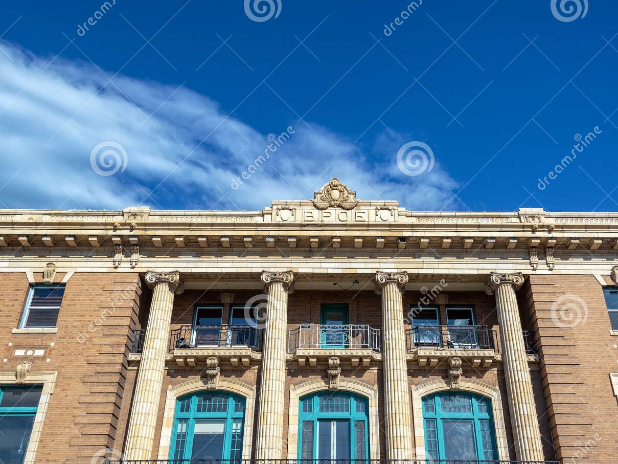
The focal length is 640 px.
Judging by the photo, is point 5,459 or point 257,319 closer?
point 5,459

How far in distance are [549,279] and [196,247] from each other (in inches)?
502

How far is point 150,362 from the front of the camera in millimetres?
21504

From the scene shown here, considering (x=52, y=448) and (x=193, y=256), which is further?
(x=193, y=256)

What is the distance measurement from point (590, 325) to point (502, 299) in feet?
10.1

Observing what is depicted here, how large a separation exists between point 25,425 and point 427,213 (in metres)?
15.2

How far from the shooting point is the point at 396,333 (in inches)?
860

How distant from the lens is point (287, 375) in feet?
72.3

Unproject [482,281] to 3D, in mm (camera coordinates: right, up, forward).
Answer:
(6328, -1787, 23095)

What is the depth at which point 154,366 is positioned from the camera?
2148 cm

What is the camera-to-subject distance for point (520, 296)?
2357 centimetres

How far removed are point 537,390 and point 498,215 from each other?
6.34 metres

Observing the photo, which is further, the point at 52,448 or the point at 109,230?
the point at 109,230

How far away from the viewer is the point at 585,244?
74.9 ft

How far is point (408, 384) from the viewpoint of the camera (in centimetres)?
2151

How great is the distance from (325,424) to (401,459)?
314 centimetres

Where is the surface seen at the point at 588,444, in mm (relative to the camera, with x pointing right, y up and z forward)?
(8619, -6557, 19286)

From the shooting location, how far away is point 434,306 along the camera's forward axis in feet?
79.0

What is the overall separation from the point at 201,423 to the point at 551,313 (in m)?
12.5

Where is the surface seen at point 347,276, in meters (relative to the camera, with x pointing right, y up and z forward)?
(1.41, -1.61, 23.19)

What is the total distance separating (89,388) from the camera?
20.9 metres
